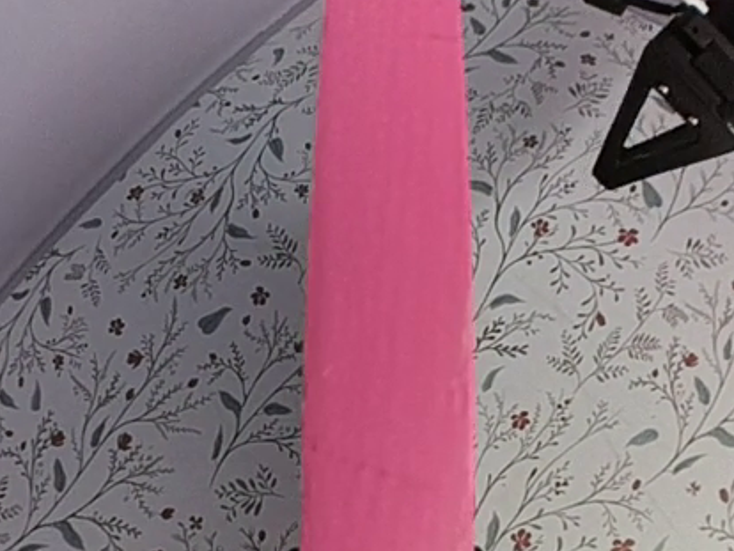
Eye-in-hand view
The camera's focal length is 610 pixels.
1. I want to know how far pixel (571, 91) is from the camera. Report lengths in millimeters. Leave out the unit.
546
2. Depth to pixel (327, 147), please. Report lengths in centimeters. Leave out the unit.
7.5
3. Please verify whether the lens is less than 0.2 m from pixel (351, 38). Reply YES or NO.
YES
